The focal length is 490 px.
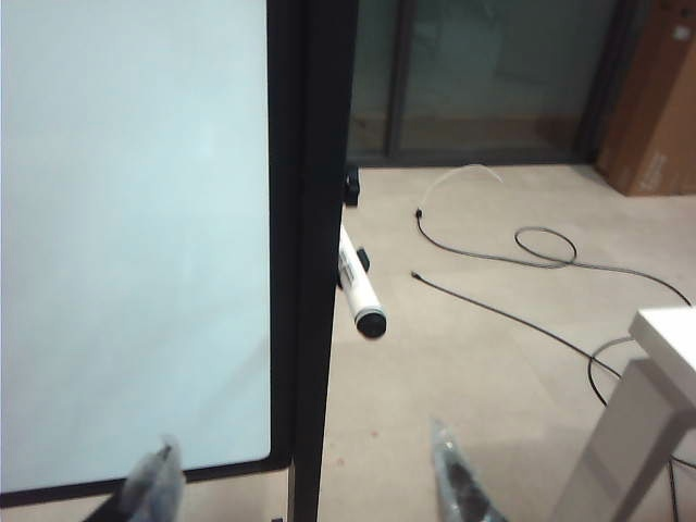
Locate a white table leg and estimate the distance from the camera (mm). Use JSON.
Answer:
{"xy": [653, 392], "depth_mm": 414}

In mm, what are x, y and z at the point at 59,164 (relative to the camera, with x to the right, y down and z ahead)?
(-134, -43, 226)

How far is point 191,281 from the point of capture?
0.273 meters

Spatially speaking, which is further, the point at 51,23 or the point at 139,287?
the point at 139,287

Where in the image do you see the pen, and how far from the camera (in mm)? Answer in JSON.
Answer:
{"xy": [355, 277], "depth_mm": 268}

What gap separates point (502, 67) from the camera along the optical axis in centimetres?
227.5

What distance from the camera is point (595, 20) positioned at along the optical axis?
224.5cm

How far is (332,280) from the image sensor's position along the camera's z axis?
276mm

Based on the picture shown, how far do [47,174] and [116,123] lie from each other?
0.135 ft

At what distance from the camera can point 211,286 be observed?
0.277m

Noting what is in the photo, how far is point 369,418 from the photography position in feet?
3.943

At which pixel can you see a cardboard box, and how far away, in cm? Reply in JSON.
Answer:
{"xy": [653, 108], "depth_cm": 220.1}

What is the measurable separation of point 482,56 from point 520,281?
1091 mm

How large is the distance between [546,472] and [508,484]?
0.332 ft

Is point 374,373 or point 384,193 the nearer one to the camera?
point 374,373

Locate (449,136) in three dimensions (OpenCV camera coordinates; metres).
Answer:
(0.464, -0.597, 2.405)

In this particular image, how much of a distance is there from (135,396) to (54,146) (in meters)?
0.162

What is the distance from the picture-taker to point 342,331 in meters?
1.457

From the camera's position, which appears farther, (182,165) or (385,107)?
(385,107)

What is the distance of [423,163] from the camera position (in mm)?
2451
